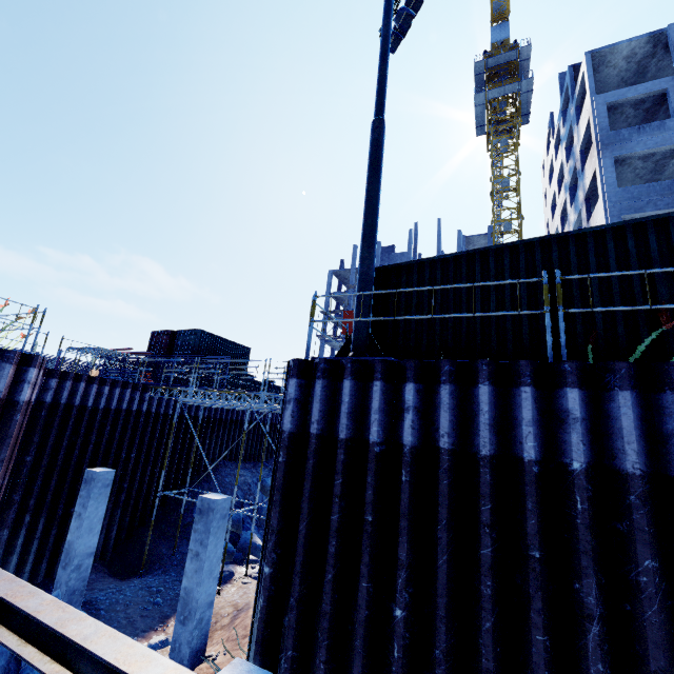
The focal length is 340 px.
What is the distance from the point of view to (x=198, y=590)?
27.0 feet

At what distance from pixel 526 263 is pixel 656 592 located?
4777mm

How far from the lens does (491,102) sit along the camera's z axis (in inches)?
1449

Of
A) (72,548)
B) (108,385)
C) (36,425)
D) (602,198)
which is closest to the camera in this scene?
(72,548)

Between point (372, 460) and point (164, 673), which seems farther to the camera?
point (372, 460)

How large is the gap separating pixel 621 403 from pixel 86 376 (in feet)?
55.9

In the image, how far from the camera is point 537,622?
145 inches

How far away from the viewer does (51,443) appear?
12.8 m

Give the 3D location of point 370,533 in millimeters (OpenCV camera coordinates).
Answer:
(454, 2689, 4613)

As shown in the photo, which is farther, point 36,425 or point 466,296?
point 36,425

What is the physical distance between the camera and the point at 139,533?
15.8 metres

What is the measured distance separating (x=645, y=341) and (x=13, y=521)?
18.4 m

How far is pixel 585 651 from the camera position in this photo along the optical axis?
3.48 meters

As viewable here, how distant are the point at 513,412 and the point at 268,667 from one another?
494cm

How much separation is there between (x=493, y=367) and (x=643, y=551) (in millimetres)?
2375

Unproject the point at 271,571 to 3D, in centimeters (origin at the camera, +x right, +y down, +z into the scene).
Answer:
(-98, 350, 503)

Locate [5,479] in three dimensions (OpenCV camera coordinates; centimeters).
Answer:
(-858, 370, 873)

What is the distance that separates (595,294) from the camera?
5.43 metres

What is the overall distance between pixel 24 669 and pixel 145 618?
468cm

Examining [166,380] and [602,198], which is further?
[166,380]

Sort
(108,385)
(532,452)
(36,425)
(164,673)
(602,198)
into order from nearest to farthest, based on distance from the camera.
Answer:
(164,673) → (532,452) → (36,425) → (108,385) → (602,198)

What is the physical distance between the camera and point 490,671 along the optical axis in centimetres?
372

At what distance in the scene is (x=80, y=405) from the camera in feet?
45.4
